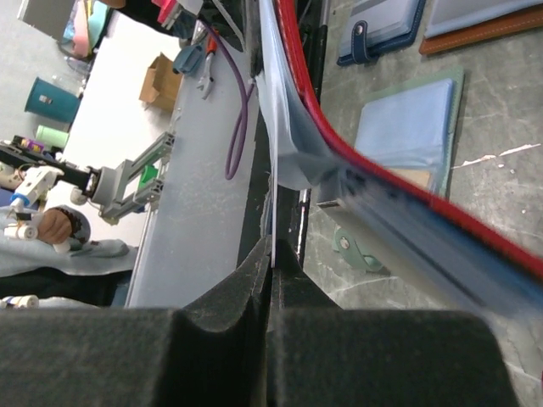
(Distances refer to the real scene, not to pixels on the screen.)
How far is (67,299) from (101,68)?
212.6cm

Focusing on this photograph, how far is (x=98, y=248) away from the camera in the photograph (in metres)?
1.222

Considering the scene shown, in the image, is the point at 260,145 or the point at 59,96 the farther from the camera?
the point at 59,96

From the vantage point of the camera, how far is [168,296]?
62.4 cm

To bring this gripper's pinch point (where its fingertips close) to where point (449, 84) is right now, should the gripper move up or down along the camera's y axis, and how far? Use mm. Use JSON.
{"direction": "up", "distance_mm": 111}

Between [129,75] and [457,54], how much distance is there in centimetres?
291.0

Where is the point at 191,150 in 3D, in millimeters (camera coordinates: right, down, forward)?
(-163, -108, 759)

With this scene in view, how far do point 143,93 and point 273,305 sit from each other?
117.48 inches

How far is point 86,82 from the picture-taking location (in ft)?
8.868

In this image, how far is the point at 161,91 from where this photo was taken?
2660 millimetres

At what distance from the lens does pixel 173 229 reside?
2.304 ft

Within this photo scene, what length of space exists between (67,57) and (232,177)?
277.4cm

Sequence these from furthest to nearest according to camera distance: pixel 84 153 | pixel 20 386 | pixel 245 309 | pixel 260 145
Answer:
pixel 84 153 → pixel 260 145 → pixel 245 309 → pixel 20 386

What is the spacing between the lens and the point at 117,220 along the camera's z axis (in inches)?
43.83

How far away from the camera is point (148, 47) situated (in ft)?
9.488

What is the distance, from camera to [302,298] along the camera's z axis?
85mm

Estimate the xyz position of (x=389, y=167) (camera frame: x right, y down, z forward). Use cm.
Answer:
(9.9, -3.0, 30.6)

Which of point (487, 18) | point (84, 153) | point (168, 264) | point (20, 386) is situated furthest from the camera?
point (84, 153)

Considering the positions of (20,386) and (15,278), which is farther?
(15,278)

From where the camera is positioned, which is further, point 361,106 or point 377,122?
point 361,106

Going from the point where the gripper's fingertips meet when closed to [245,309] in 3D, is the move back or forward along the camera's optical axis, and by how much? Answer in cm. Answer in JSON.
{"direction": "back", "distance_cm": 7.2}

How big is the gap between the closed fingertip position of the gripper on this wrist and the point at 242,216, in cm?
35.0

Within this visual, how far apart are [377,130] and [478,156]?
97 millimetres

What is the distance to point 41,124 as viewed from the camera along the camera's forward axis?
253.1 centimetres

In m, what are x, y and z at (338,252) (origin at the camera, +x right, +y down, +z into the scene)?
(0.062, 0.045, 0.338)

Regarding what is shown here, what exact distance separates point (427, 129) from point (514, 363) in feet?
0.566

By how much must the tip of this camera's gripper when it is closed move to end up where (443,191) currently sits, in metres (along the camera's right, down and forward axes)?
(0.126, -0.027, 0.116)
